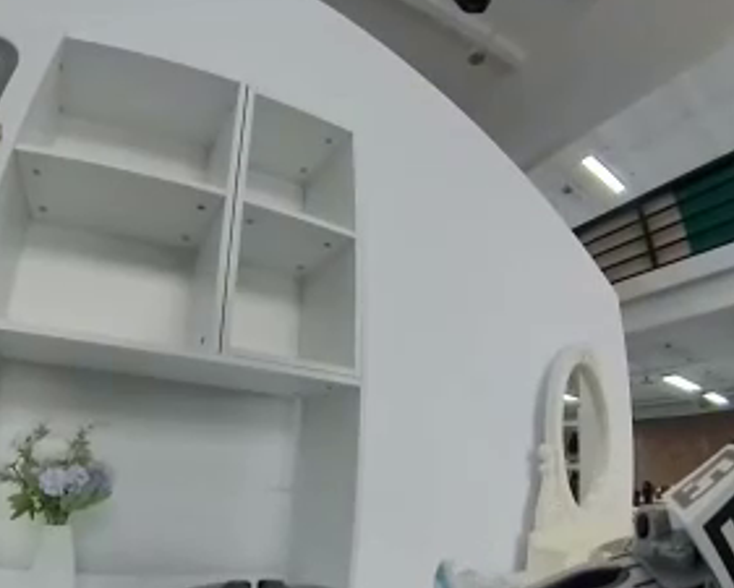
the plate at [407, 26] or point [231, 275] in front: plate not visible
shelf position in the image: [103, 354]
